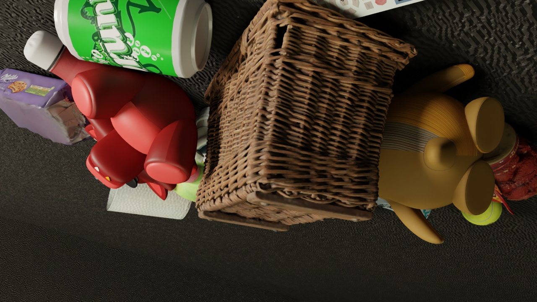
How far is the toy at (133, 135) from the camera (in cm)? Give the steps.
Edges: (115, 67), (115, 188)
Physical size parallel to the image plane ≈ 15.0 cm
Size in pixels = 188 − 67 = 121 px
Focal length ≈ 380 px
Distance = focal length × physical size / size in pixels = 380 × 15.0 / 121 = 47.1 cm
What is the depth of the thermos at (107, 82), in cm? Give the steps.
Edges: (24, 55), (195, 120)
Physical size parallel to the image plane ≈ 25.9 cm
Size in pixels = √((195 − 24)² + (120 − 55)²) = 183 px
Distance = focal length × physical size / size in pixels = 380 × 25.9 / 183 = 53.8 cm
